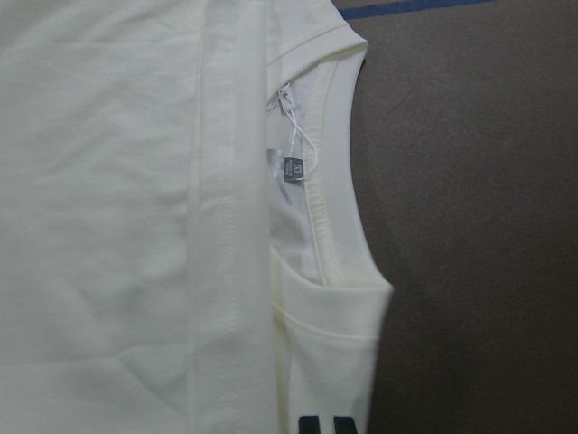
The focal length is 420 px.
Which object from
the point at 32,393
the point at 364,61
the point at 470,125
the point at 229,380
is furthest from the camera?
the point at 364,61

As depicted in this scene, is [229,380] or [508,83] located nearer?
[229,380]

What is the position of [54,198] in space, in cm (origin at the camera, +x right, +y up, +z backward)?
(-14.3, 1.0, -25.4)

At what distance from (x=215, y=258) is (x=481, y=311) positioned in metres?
0.14

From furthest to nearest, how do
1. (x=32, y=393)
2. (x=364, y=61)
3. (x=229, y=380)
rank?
(x=364, y=61), (x=32, y=393), (x=229, y=380)

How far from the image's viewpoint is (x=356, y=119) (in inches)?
9.99

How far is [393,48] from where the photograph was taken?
270 millimetres

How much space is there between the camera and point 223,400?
18.2 cm

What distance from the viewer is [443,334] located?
20.4 centimetres

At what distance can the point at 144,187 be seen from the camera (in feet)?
0.82

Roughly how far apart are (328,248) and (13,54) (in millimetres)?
268

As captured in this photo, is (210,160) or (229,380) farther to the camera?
(210,160)

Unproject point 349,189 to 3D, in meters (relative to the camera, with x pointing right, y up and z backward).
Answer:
(0.034, 0.015, -0.235)

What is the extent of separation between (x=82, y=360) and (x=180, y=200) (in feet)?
0.32

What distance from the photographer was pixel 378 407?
0.20m

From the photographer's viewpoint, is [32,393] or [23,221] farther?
[23,221]

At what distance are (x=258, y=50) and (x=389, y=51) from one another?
0.08 m

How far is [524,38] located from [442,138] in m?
0.09

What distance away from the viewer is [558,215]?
8.63 inches

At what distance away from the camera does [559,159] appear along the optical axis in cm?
23.0

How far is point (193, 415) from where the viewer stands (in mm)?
185

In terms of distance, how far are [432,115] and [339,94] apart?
0.06m

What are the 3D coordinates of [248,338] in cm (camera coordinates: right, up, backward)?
(-1.8, -5.5, -18.7)
